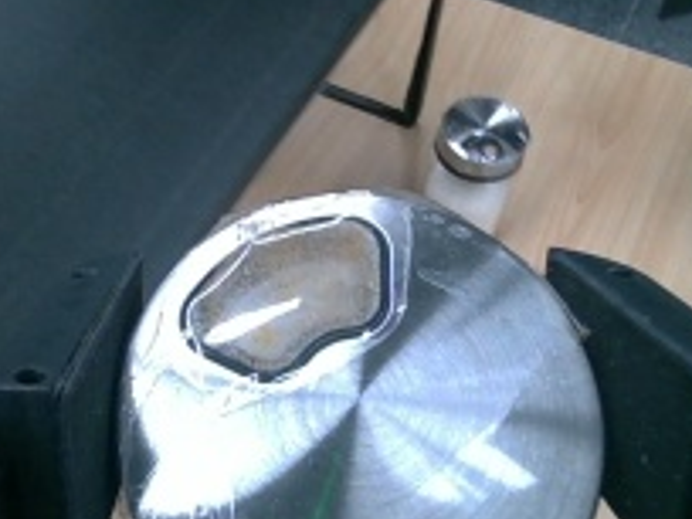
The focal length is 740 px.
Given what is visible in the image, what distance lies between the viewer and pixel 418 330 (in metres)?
0.085

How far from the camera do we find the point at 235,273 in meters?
0.087

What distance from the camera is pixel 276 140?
1.313 ft

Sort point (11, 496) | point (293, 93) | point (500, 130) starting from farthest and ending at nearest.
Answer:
1. point (500, 130)
2. point (293, 93)
3. point (11, 496)

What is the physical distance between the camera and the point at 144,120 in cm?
39.3

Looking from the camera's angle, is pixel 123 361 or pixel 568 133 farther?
pixel 568 133

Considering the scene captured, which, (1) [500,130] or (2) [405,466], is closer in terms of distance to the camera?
(2) [405,466]

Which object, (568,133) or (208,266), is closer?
(208,266)

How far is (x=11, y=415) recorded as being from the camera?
6.9 cm

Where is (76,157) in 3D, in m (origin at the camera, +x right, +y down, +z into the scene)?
(-0.143, -0.054, 0.376)

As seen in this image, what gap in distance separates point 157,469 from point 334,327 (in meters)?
0.025

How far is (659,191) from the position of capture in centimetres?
71.8

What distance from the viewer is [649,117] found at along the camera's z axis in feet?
2.524

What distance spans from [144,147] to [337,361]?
1.069ft

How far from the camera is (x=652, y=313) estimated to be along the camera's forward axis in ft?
0.289

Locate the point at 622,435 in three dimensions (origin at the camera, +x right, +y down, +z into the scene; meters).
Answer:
(0.032, 0.021, 0.090)

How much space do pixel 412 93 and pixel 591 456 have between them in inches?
27.23

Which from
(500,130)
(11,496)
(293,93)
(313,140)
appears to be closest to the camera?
(11,496)

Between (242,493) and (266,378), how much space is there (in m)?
0.013

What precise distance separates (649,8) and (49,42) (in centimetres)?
170.6

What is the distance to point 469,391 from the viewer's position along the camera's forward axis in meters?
0.083

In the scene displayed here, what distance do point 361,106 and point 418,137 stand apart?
0.225 ft

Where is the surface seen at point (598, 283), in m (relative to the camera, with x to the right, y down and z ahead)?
(0.031, 0.003, 0.095)
